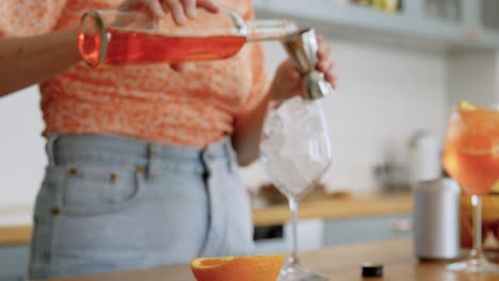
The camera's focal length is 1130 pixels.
Looking at this photo, what's the depth of the metal jigger, in m?
=> 1.57
How far into the scene is the glass bottle, counting from the camera, in m?
=> 1.43
Measure the straight-line distance from the metal jigger at (307, 62) to the belt loop at (154, 160). (in m)
=> 0.30
what depth is the belt loop at (154, 160) at
(in m)
=> 1.70
